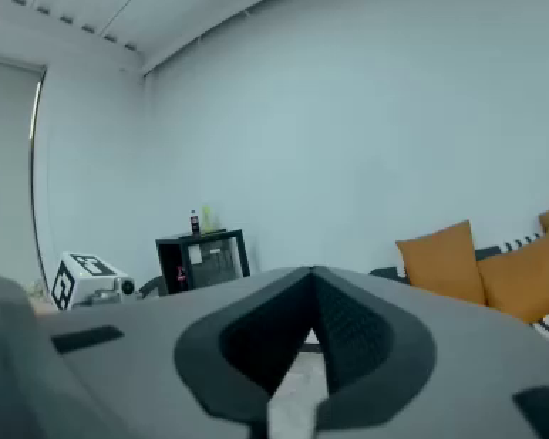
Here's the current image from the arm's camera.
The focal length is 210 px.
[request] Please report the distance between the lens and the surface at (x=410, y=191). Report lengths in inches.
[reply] Close to 40 in.
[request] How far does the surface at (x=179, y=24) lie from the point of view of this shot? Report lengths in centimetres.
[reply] 139 cm.
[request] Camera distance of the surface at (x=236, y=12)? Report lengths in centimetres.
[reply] Around 120 cm.
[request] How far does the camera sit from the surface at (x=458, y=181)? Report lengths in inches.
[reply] 34 in or so.
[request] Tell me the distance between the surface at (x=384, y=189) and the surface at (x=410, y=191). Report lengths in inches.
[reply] That's roughly 6 in.
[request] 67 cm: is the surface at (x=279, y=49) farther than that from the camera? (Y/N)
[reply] Y
